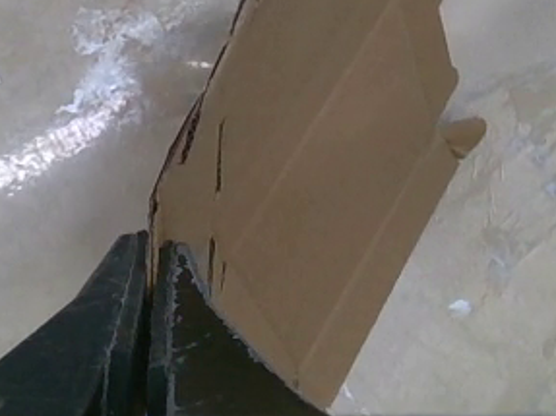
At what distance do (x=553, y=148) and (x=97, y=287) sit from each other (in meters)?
0.31

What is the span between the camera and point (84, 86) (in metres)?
0.29

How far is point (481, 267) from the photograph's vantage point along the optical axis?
1.152 feet

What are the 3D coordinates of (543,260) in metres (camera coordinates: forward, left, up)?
(0.364, -0.120, -0.023)

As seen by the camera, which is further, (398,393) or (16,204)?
(398,393)

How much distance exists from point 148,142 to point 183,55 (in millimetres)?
40

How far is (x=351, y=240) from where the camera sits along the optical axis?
0.27 m

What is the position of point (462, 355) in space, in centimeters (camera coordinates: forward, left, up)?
(34.2, -7.8, -6.2)

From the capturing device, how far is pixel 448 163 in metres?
0.35

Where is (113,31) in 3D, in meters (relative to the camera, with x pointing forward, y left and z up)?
(0.297, 0.067, 0.072)

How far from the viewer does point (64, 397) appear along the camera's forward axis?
0.07 metres

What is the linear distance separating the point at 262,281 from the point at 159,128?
0.307 feet

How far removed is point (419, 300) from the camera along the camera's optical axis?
0.34 metres

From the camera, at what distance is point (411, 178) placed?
32.8 cm

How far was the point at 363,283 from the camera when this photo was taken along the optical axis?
0.30 m

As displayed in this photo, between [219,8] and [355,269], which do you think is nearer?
[355,269]

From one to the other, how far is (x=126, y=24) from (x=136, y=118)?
1.58 inches

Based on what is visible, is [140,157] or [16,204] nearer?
[16,204]

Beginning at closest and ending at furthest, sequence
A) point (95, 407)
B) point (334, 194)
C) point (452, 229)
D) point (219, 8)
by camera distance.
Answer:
point (95, 407) → point (334, 194) → point (219, 8) → point (452, 229)

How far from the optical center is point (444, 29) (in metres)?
0.36

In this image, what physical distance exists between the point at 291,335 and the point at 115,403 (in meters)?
0.18

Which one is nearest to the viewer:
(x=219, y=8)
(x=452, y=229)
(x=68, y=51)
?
(x=68, y=51)

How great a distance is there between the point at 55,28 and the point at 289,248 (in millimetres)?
131
